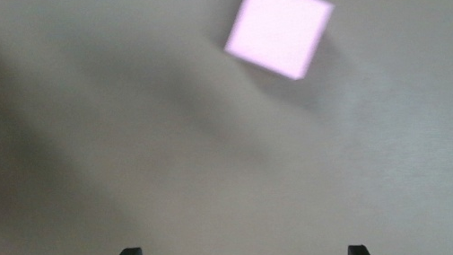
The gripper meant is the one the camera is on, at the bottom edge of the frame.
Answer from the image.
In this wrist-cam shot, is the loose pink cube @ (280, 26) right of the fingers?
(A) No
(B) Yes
(B)

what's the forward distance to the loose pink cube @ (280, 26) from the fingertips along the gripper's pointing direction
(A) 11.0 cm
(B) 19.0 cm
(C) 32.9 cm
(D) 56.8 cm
(A)

